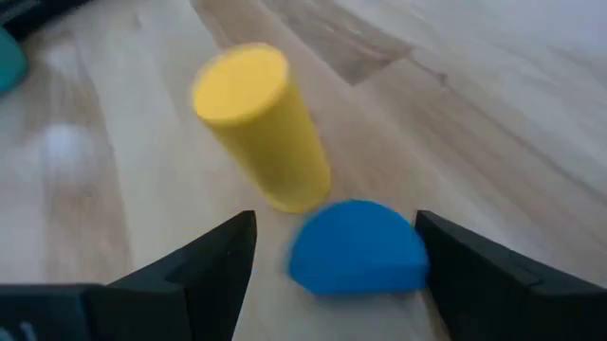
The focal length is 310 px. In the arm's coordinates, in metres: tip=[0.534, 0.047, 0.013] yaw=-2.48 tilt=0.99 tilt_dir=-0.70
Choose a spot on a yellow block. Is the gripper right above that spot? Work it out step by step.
Yellow block: pixel (249, 107)
Going straight down, the gripper lands at: (337, 225)
Offset right in the picture: about -0.013 m
Offset up in the picture: about 0.016 m
Picture right, in the arm's axes = (cos(yaw), sin(yaw)) = (cos(-2.48), sin(-2.48)) = (-0.789, -0.614)
Picture up, in the arm's axes = (-sin(yaw), cos(yaw)) = (0.614, -0.789)
Move = offset right * picture right + offset up * picture up = -0.013 * (-0.789, -0.614) + 0.016 * (0.614, -0.789) = (0.020, -0.005) m
Target = tip + move = (0.534, 0.047) + (0.020, -0.005) = (0.554, 0.042) m
Distance to move = sqrt(0.020^2 + (-0.005)^2) = 0.021 m
Lined up (within 0.02 m)? 0.021 >= 0.02, so no
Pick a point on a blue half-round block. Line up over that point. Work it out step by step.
Blue half-round block: pixel (358, 250)
Going straight down, the gripper lands at: (337, 225)
Offset right in the picture: about 0.007 m
Offset up in the picture: about -0.013 m
Picture right, in the arm's axes = (cos(yaw), sin(yaw)) = (cos(-2.48), sin(-2.48)) = (-0.789, -0.614)
Picture up, in the arm's axes = (-sin(yaw), cos(yaw)) = (0.614, -0.789)
Move = offset right * picture right + offset up * picture up = 0.007 * (-0.789, -0.614) + (-0.013) * (0.614, -0.789) = (-0.014, 0.006) m
Target = tip + move = (0.534, 0.047) + (-0.014, 0.006) = (0.520, 0.053) m
Distance to move = sqrt((-0.014)^2 + 0.006^2) = 0.015 m
Lined up already (within 0.02 m)? 0.015 < 0.02, so yes
